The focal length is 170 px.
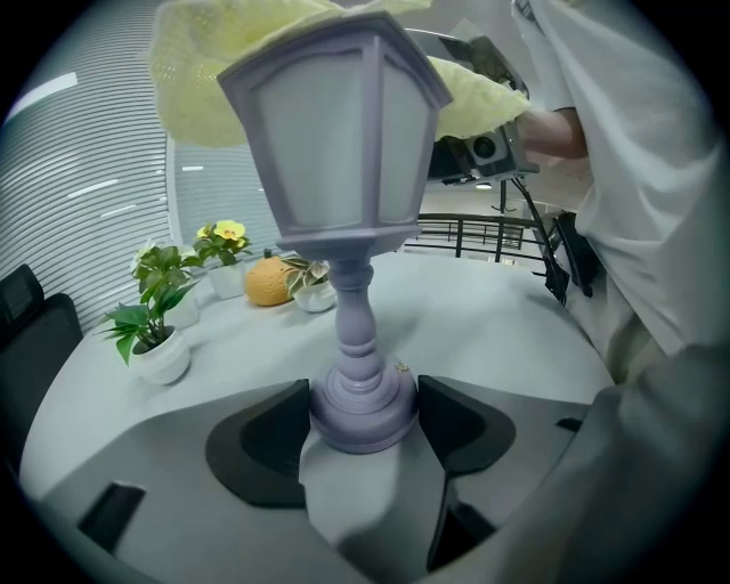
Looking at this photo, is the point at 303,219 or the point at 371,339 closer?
the point at 303,219

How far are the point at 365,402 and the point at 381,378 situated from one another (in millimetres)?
23

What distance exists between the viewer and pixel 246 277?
250 millimetres

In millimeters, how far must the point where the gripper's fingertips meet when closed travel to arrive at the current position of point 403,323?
97

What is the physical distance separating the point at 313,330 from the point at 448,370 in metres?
0.147

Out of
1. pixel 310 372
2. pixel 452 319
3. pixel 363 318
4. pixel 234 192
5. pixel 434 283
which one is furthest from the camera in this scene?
pixel 234 192

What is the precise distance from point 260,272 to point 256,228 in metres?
0.640

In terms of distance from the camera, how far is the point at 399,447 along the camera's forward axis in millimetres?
78

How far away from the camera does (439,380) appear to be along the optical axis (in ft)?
0.255

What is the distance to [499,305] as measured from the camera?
217 mm

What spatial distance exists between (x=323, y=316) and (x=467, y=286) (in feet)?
0.835

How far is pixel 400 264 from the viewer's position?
46.6 cm

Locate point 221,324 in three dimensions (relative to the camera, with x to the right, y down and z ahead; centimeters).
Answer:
(-21.0, 4.6, 20.9)

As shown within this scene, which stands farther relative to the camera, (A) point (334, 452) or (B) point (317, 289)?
(B) point (317, 289)

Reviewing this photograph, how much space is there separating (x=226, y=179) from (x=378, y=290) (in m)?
0.817

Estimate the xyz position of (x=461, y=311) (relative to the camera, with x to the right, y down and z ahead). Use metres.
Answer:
(0.128, 0.025, 0.210)

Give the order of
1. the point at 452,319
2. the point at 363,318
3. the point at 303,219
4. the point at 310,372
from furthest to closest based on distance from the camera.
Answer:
the point at 452,319
the point at 310,372
the point at 363,318
the point at 303,219

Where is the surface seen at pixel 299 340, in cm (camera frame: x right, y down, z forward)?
(-7.1, 5.1, 17.6)

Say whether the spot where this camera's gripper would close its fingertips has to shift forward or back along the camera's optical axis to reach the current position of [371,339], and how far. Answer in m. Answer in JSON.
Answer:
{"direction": "back", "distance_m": 0.020}

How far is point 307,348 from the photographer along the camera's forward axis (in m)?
0.163

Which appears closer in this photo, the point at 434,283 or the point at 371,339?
the point at 371,339

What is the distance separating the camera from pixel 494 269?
38.3cm

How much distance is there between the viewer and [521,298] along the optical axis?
0.230 m

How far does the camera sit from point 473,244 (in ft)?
8.501

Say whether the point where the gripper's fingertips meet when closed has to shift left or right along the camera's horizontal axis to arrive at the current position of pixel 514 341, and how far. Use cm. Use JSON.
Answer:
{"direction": "right", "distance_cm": 15.2}

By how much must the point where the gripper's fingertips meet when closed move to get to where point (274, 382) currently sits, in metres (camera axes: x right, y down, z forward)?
(-0.083, 0.021, 0.014)

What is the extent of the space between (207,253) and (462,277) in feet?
1.651
